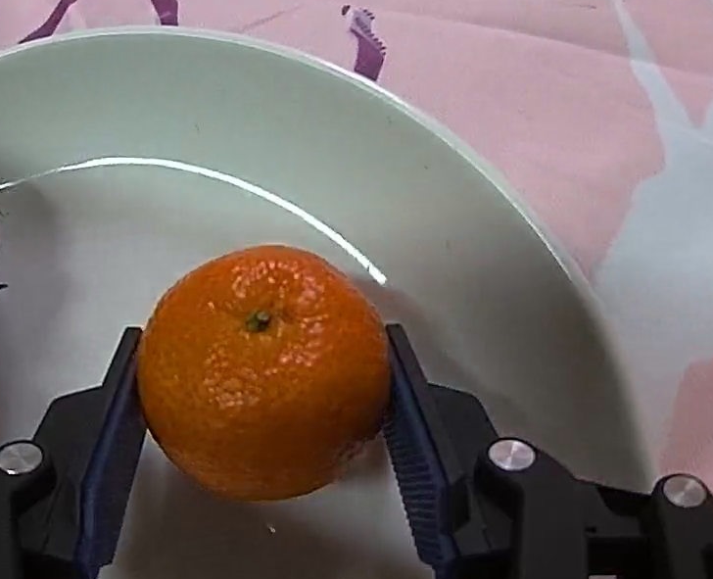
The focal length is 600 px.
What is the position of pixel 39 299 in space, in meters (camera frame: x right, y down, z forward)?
(-0.082, 0.005, 0.143)

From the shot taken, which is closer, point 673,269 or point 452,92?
point 673,269

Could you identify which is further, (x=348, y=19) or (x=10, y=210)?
(x=348, y=19)

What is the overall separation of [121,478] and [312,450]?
32mm

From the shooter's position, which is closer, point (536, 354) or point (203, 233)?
point (536, 354)

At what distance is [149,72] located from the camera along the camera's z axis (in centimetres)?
13.6

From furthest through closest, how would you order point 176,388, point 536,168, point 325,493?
point 536,168 > point 325,493 > point 176,388

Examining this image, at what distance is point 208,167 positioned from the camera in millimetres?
141

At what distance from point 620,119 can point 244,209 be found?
0.109 metres

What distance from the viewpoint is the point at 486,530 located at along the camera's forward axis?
0.074m

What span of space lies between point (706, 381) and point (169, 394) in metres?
0.126

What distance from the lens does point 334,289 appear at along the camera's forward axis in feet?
0.344

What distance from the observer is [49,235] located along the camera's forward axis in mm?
145

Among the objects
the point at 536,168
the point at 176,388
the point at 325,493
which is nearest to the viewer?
the point at 176,388

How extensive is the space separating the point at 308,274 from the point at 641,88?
0.403 feet

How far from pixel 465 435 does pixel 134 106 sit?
0.364 feet

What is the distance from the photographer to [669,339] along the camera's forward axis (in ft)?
0.453

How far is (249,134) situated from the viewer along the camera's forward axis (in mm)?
136

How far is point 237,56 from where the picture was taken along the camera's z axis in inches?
5.16

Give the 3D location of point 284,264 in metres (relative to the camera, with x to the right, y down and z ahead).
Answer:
(-0.013, -0.005, 0.107)

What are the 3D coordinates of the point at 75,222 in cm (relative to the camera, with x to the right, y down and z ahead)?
(-7.3, -1.6, 14.5)

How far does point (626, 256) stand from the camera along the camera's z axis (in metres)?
0.145
